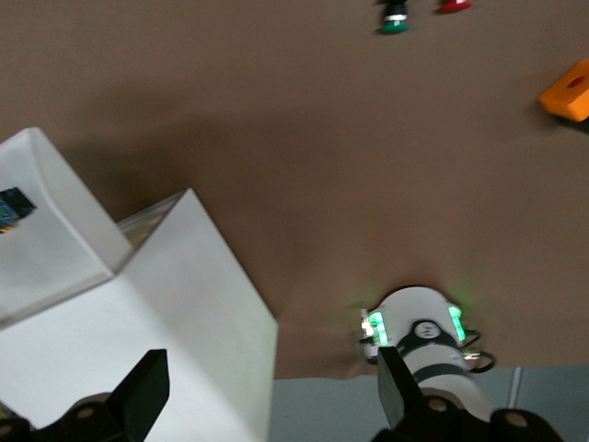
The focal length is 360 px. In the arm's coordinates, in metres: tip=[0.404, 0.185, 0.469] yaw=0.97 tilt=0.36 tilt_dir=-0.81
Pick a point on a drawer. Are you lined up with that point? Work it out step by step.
Drawer: pixel (55, 250)
Going straight down, the gripper lands at: (309, 127)
Gap right in the image ≈ -0.327 m
Gap up in the image ≈ -0.112 m
Image right, in the arm's axes = (cos(yaw), sin(yaw)) = (cos(0.97), sin(0.97)) = (0.565, 0.825)
Image up, in the arm's axes = (-sin(yaw), cos(yaw)) = (-0.825, 0.565)
Move = gap right × image right + gap up × image up = -0.327 × (0.565, 0.825) + (-0.112) × (-0.825, 0.565) = (-0.092, -0.333) m
Goal = tip + move = (0.404, 0.185) + (-0.092, -0.333) = (0.312, -0.148) m
Length of the move = √((-0.092)² + (-0.333)²) = 0.345 m
Lined up (within 0.02 m)? 0.345 ≥ 0.02, so no
